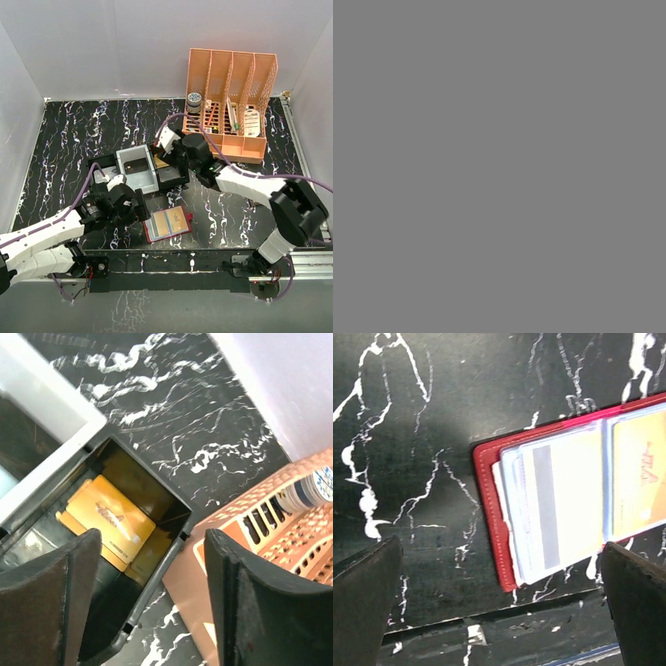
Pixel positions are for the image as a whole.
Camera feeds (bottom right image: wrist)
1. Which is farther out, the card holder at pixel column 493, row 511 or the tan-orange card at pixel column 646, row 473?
The tan-orange card.
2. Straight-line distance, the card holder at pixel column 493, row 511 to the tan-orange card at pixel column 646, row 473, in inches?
4.5 inches.
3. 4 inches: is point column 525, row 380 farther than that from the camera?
Yes.
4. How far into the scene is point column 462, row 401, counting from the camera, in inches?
6.9 inches.
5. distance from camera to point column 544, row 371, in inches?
7.4 inches.
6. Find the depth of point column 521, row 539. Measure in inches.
8.3 inches.
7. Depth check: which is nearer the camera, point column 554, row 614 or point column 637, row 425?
Point column 637, row 425.
